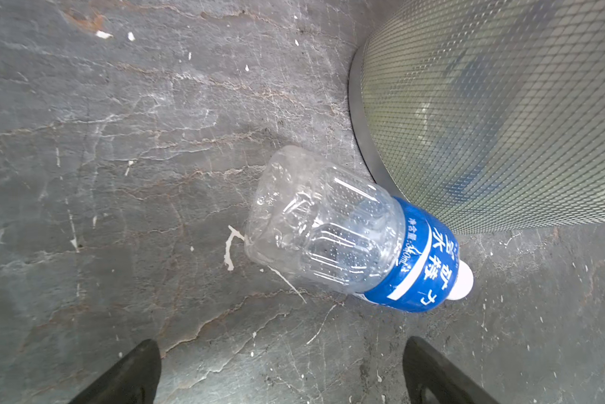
Where does the bottle lie vertically with respect to the gripper's line of approach, according to the wrist camera, in mm? Positive means down.
-21
Tell me how far the end effector's fingertips are from the blue label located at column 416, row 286. Measure in mm.
88
After going 40 millimeters forward, am I still short of the white cap?
Yes.
How far does the TCP still need to travel forward to reach the level of the bottle, in mm?
53
Relative to where the hand is now, is the bottle left or right?
right
Should the end effector go left or right so it's aligned with the white cap?
right
